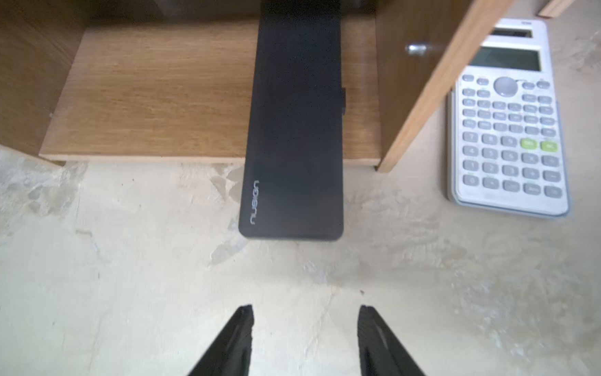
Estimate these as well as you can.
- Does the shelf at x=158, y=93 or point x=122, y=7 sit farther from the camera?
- Point x=122, y=7
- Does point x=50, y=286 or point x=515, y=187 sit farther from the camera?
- Point x=50, y=286
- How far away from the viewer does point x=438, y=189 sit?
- 19.2 cm
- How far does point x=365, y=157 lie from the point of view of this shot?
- 18.4 cm
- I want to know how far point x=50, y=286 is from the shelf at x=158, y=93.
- 18.3 cm
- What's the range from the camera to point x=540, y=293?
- 16.3 cm
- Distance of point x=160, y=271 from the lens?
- 19.6 cm
